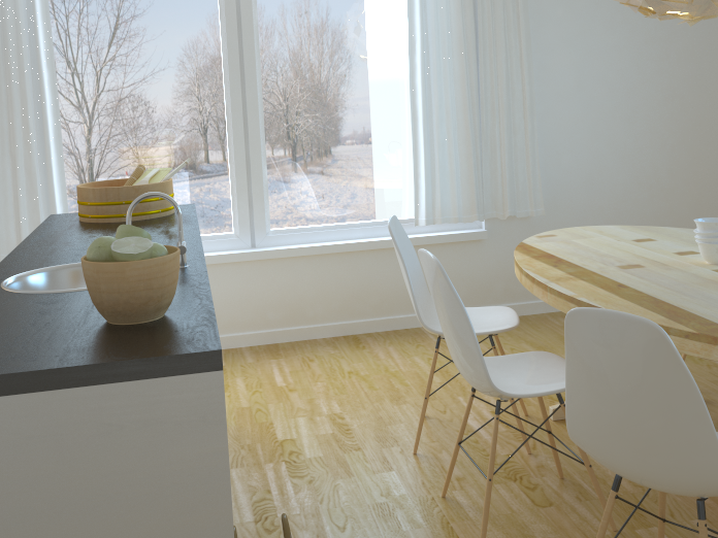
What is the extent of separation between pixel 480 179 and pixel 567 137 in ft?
2.15

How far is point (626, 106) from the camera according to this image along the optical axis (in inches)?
215

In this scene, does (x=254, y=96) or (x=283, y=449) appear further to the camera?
(x=254, y=96)

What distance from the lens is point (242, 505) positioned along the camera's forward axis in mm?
3300

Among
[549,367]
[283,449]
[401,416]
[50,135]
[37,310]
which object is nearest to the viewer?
[37,310]

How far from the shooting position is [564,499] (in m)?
3.18

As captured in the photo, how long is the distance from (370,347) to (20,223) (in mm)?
1955

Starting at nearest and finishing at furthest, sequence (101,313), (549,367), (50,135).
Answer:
(101,313)
(549,367)
(50,135)

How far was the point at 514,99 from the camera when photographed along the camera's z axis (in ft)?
17.2

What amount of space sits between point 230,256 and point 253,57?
3.66 ft

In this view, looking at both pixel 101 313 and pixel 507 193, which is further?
pixel 507 193

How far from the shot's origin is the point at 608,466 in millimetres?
2265

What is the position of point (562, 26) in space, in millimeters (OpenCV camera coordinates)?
(1217, -1445, 5290)

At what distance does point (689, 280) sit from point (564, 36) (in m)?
2.69

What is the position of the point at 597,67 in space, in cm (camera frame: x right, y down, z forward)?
(145, -121, 538)

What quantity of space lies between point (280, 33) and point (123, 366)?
12.1 feet

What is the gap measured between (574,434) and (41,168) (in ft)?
11.4

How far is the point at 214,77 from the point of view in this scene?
5048 millimetres

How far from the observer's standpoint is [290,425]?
13.2ft

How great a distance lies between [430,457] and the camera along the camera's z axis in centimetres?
360

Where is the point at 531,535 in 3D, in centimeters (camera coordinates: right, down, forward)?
(54, 83, 295)

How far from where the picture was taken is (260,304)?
17.2 feet

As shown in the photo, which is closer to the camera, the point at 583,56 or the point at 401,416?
the point at 401,416
